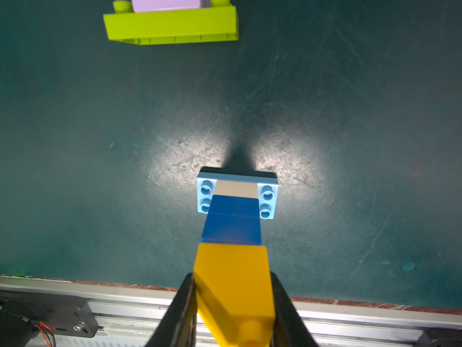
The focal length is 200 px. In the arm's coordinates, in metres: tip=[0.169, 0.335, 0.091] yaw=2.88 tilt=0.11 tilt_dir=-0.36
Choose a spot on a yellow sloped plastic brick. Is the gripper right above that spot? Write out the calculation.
Yellow sloped plastic brick: pixel (232, 275)
Where the gripper would land: (227, 286)
Offset right in the picture: about 0.003 m
Offset up in the picture: about 0.013 m
Picture right, in the arm's axes = (cos(yaw), sin(yaw)) = (cos(2.88), sin(2.88)) = (-0.966, 0.259)
Picture up, in the arm's axes = (-sin(yaw), cos(yaw)) = (-0.259, -0.966)
Move = offset right * picture right + offset up * picture up = 0.003 * (-0.966, 0.259) + 0.013 * (-0.259, -0.966) = (-0.006, -0.012) m
Goal = tip + move = (0.169, 0.335) + (-0.006, -0.012) = (0.163, 0.323) m
Distance to move = sqrt((-0.006)^2 + (-0.012)^2) = 0.013 m
Lined up (within 0.02 m)? 0.013 < 0.02, so yes
